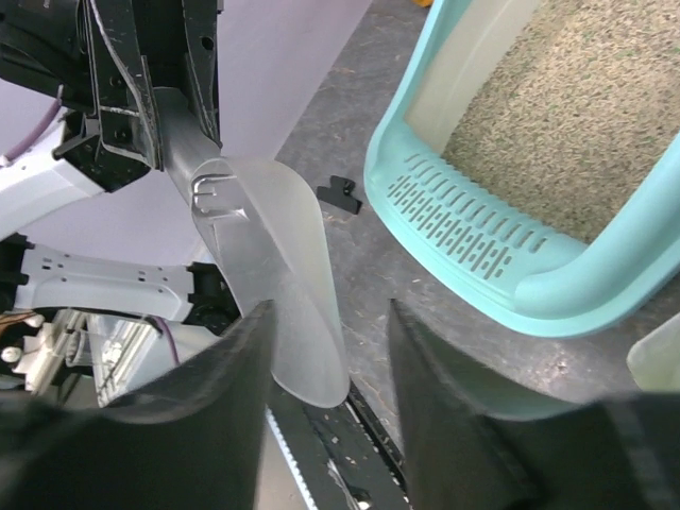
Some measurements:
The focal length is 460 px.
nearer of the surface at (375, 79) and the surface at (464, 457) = The surface at (464, 457).
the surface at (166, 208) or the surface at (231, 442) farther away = The surface at (166, 208).
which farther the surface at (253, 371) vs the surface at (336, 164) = The surface at (336, 164).
